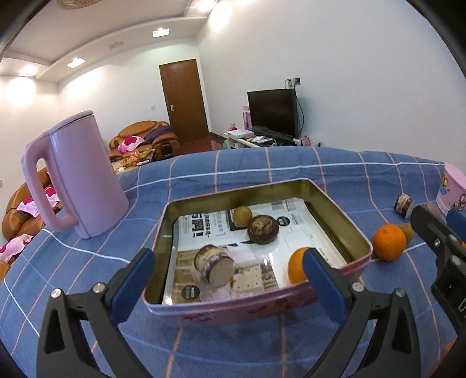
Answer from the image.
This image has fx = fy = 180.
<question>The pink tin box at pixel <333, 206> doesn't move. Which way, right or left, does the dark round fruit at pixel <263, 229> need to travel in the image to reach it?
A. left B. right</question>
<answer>B.</answer>
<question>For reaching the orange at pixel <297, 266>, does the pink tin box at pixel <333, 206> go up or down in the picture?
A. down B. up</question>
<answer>A.</answer>
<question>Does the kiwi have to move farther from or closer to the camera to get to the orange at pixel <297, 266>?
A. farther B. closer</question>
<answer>B.</answer>
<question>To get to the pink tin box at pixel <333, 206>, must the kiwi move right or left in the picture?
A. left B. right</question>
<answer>B.</answer>
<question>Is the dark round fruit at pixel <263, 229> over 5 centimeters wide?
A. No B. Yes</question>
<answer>A.</answer>
